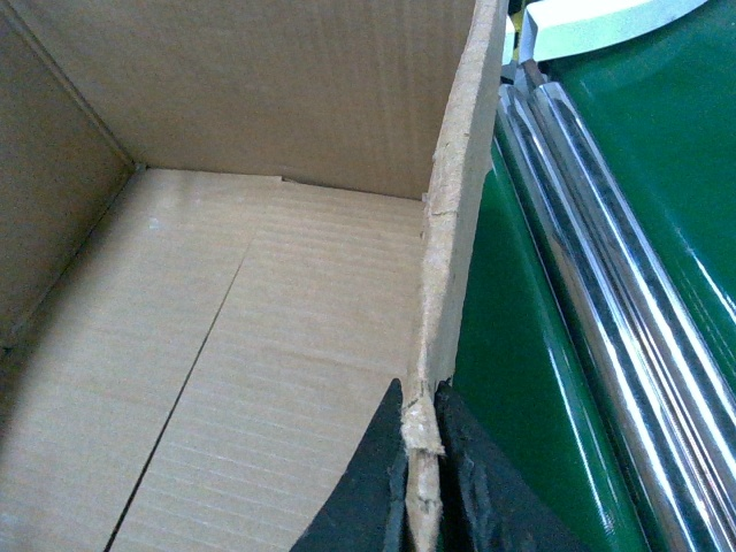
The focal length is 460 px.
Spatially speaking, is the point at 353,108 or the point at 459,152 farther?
the point at 353,108

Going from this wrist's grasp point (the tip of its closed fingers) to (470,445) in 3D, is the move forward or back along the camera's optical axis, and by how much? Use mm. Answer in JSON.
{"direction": "back", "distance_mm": 27}

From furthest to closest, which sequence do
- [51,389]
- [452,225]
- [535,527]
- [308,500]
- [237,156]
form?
[237,156]
[51,389]
[308,500]
[452,225]
[535,527]

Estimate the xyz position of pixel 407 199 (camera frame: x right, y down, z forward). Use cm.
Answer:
(2.3, -6.4, 34.0)

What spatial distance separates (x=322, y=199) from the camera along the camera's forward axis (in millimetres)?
345

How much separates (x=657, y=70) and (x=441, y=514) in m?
0.461

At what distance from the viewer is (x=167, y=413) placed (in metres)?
0.269

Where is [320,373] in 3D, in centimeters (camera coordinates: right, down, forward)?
(-3.4, 5.2, 27.4)

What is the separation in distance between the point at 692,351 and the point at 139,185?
16.38 inches

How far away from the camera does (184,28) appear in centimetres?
26.0

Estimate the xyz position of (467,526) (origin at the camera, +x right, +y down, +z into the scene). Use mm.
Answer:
(13, 36, 68)

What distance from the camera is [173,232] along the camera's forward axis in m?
0.346

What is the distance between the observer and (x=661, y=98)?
0.384 m

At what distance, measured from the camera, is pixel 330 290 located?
0.305 meters

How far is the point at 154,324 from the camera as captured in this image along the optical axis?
30.3 cm

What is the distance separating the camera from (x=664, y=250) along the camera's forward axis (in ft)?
1.021

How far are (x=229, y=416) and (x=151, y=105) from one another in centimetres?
22.5

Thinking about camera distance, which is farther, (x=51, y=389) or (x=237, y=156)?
(x=237, y=156)

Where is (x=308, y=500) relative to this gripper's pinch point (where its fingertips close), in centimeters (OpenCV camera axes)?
(-4.4, 8.8, 13.6)

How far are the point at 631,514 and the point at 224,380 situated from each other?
0.234m

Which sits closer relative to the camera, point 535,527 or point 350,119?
point 535,527

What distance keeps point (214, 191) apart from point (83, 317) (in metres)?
0.131

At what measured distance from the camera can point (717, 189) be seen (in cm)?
33.0

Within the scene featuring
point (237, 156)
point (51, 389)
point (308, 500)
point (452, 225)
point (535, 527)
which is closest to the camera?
point (535, 527)

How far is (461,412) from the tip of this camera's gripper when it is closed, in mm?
21

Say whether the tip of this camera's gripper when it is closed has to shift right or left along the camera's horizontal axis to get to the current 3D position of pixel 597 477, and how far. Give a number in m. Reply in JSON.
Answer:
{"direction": "right", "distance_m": 0.110}

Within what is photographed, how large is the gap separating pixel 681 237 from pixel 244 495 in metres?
0.321
